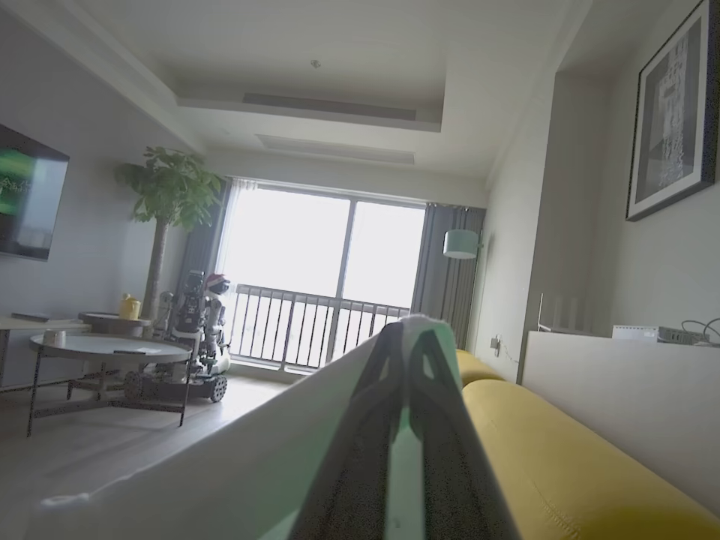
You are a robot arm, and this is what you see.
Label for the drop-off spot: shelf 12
> Please give distance of the round coffee table @ 107,349 from the point at 404,150. In meters, please. Leave out the unit.
2.47
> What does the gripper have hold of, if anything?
A pale white and green piece of fabric
> Based on this photo, what's the distance between the point at 613,199 and the point at 383,112? In meters, please. Leave out the unit.
1.67
> Quick one: the point at 626,512 or the point at 383,112, which is farther out from the camera?
point at 383,112
> As seen in the photo, which lies farther from the camera: the point at 352,117 or the round coffee table @ 107,349?
point at 352,117
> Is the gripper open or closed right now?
The gripper looks closed, with its fingers pinched together at the tips.
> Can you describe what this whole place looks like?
It's a living room with a big bright window, a railing outside it and grey curtains at the sides. A tall leafy plant, a wheeled robot, low tables and a wall-mounted screen are on the left, while yellow upholstered furniture and a framed picture are on the right. In the foreground, a gripper is holding a pale piece of fabric.
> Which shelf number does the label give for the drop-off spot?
Shelf 12
